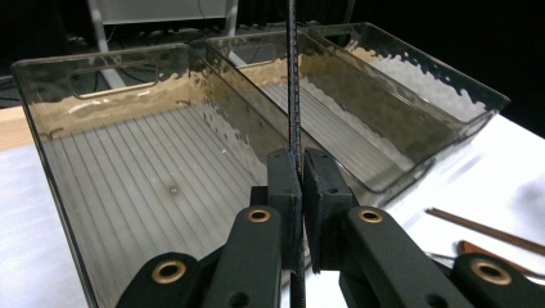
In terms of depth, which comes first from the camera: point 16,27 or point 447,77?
Point 447,77.

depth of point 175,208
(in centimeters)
24.7 centimeters.

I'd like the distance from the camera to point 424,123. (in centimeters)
31.8 centimeters.

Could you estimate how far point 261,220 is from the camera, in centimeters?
6.9 centimeters.

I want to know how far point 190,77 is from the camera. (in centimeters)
33.2 centimeters.

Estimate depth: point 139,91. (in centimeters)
31.5 centimeters.

